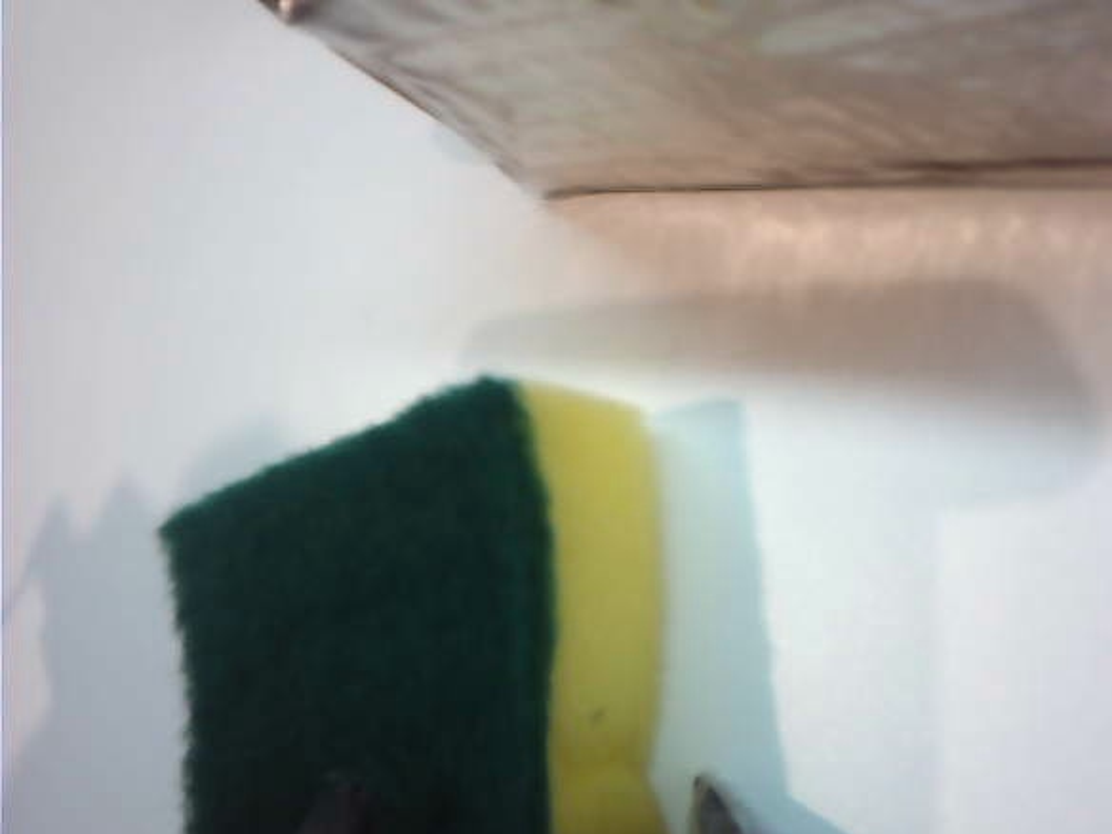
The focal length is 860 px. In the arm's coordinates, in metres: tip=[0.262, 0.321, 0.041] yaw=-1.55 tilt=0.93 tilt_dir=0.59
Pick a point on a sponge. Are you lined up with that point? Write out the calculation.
Sponge: pixel (421, 604)
Spot straight below the gripper: (539, 791)
Gap right in the image ≈ -0.010 m
Gap up in the image ≈ 0.019 m
Image right, in the arm's axes = (cos(yaw), sin(yaw)) = (cos(-1.55), sin(-1.55)) = (0.021, -1.000)
Image up, in the arm's axes = (-sin(yaw), cos(yaw)) = (1.000, 0.021)
Move = gap right · image right + gap up · image up = -0.010 · (0.021, -1.000) + 0.019 · (1.000, 0.021) = (0.019, 0.010) m
Target = tip + move = (0.262, 0.321) + (0.019, 0.010) = (0.281, 0.331) m
Length of the move = √(0.019² + 0.010²) = 0.021 m
Lined up (within 0.02 m)? 0.021 ≥ 0.02, so no
